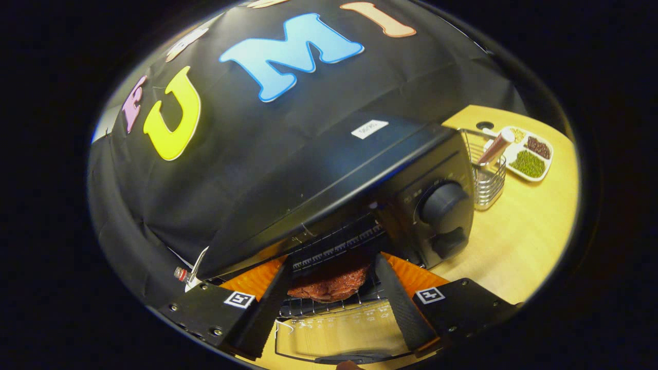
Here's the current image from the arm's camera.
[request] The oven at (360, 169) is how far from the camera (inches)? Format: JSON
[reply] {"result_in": 3.4}
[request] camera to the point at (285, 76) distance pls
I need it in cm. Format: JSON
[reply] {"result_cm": 31.4}
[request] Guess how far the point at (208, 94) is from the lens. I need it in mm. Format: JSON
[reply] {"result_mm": 274}
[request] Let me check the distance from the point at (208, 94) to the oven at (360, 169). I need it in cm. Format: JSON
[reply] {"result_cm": 47.6}
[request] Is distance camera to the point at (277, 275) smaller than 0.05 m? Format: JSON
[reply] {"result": false}
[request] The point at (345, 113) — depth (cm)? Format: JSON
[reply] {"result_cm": 37.8}
